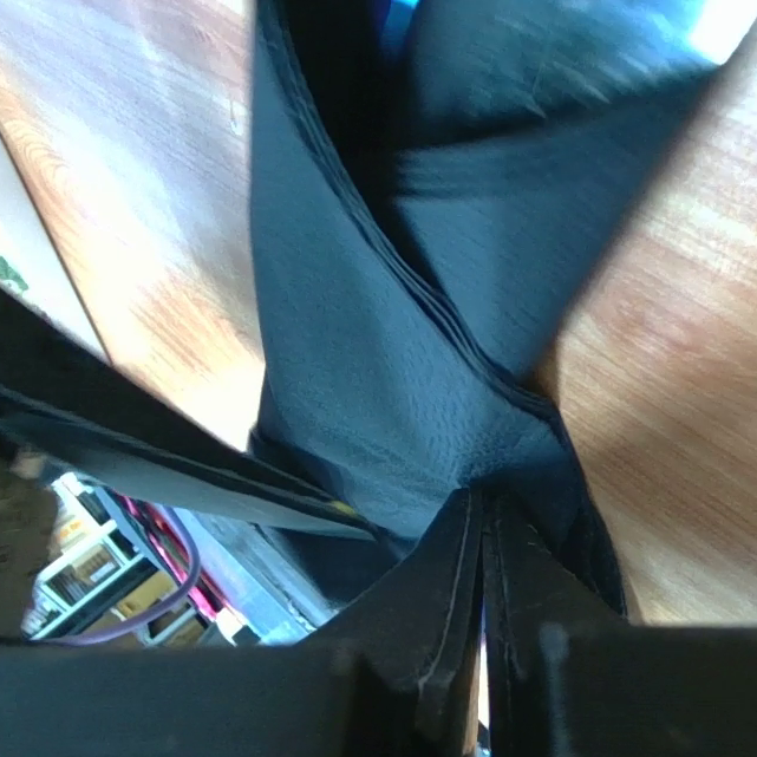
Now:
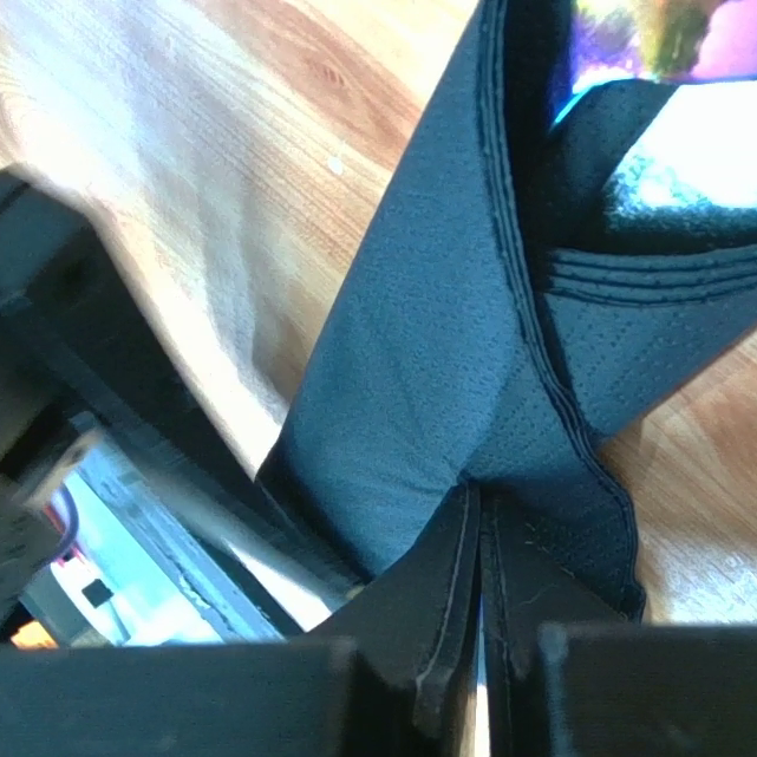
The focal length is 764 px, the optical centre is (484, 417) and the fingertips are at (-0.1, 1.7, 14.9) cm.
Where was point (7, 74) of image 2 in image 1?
[41, 146]
